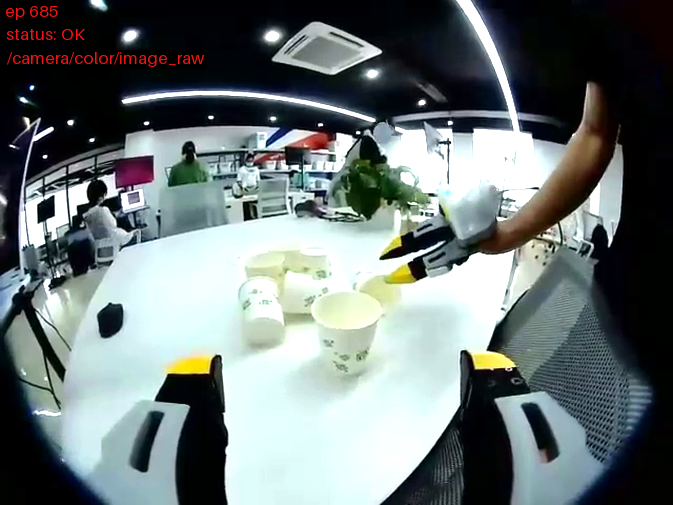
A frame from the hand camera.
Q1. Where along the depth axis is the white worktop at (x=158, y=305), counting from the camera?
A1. 32.7cm

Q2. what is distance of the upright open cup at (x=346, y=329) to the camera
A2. 19.5cm

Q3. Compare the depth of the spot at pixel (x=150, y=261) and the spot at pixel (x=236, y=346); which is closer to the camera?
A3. The spot at pixel (x=236, y=346)

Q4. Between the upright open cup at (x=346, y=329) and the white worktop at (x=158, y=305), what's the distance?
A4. 39.8cm

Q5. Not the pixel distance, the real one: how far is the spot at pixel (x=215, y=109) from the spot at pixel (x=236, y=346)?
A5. 551.4cm

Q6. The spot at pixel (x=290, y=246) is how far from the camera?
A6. 42.0cm

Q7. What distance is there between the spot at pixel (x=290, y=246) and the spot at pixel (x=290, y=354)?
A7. 21.4cm

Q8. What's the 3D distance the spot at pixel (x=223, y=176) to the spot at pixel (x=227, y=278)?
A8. 501.6cm

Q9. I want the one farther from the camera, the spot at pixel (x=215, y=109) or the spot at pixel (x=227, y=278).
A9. The spot at pixel (x=215, y=109)

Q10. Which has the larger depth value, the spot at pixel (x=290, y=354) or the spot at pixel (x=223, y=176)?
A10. The spot at pixel (x=223, y=176)

